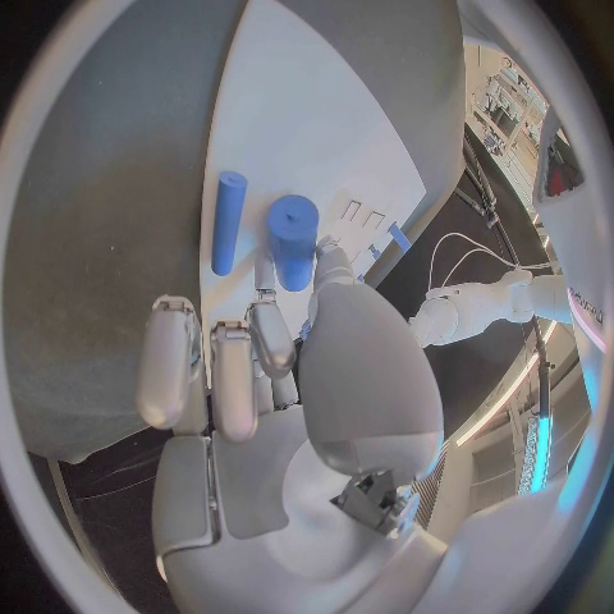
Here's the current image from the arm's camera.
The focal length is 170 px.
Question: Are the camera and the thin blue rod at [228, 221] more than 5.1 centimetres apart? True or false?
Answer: True

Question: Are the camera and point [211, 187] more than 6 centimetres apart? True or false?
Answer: True

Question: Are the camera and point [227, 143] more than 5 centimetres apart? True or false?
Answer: True

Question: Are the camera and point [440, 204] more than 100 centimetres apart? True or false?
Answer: False

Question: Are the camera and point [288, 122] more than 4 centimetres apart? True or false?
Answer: True

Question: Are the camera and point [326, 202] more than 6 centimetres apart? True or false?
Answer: True

